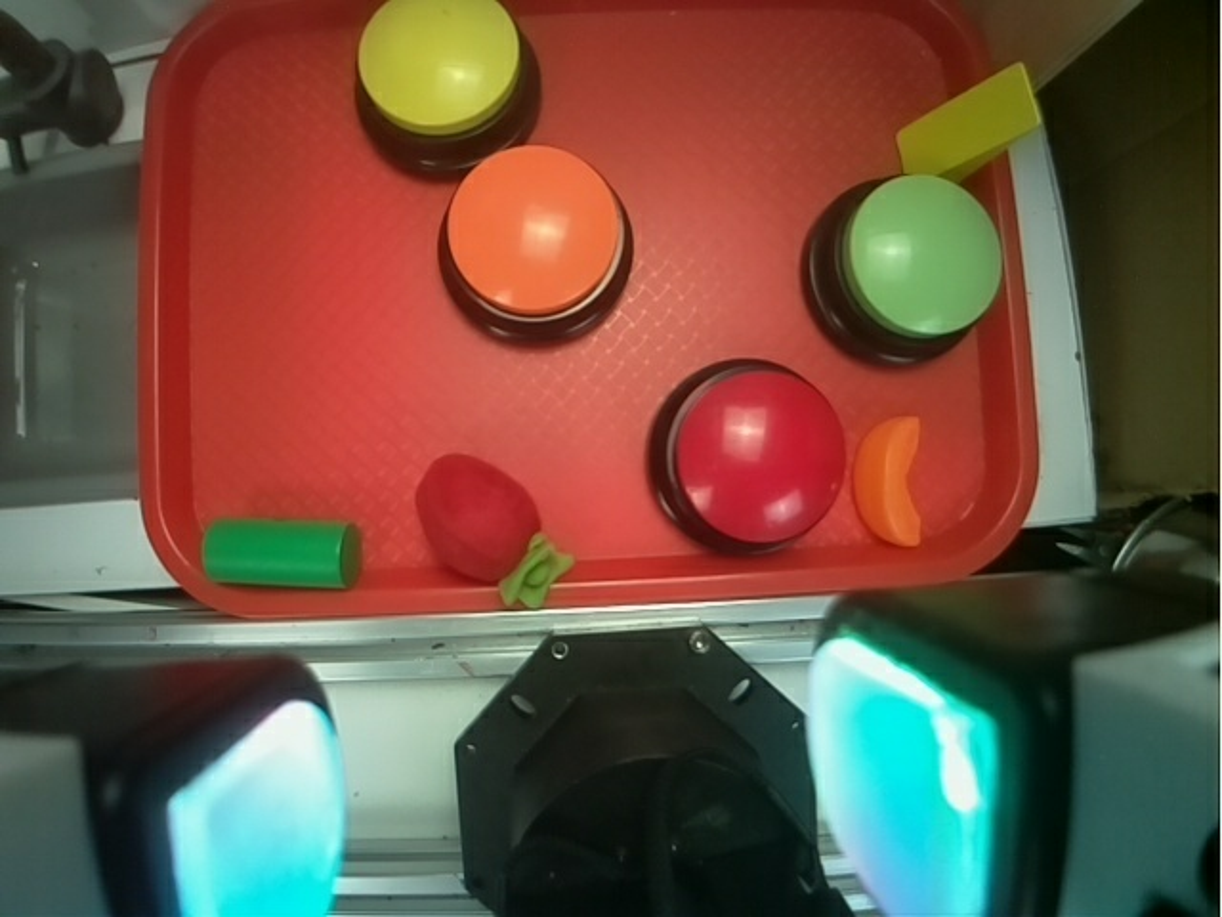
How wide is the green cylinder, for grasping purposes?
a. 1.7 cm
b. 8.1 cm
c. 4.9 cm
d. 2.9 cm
d
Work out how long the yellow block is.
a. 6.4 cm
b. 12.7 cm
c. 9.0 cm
a
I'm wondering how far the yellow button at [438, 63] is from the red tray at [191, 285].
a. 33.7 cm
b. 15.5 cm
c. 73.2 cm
b
